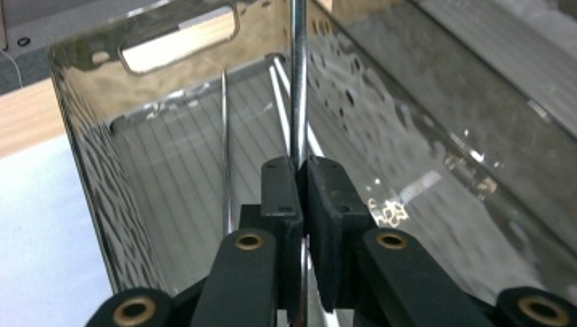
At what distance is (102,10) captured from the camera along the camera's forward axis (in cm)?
142.0

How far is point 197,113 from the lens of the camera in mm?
260

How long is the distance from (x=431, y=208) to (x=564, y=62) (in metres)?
0.194

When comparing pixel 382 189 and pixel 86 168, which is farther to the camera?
pixel 382 189

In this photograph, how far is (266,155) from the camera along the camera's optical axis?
9.43 inches

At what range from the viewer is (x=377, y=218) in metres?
0.215

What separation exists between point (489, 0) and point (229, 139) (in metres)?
0.269

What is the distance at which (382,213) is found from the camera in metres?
0.216

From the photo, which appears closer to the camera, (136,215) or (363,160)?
(136,215)

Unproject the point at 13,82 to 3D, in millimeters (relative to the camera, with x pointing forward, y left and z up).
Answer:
(1213, 1002, 294)

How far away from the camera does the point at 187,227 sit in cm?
21.3

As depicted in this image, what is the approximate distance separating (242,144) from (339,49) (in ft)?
0.296

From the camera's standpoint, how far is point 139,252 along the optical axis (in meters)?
0.176

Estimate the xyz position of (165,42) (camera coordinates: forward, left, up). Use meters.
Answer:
(0.234, 0.084, 0.083)

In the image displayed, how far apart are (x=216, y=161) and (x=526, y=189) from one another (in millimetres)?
180

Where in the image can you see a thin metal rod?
[298, 65]

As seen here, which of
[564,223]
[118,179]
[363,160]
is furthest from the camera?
[363,160]

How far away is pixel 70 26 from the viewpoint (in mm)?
1370
